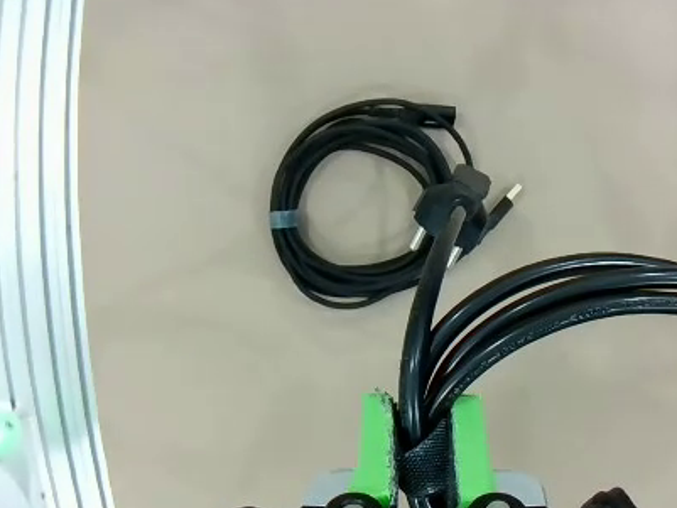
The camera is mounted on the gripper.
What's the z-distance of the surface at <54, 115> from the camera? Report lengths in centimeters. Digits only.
54.4
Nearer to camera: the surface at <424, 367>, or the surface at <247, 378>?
surface at <424, 367>
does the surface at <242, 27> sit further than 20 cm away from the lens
yes
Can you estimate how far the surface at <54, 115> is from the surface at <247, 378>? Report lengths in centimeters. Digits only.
33.5
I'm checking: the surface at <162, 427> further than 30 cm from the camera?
yes
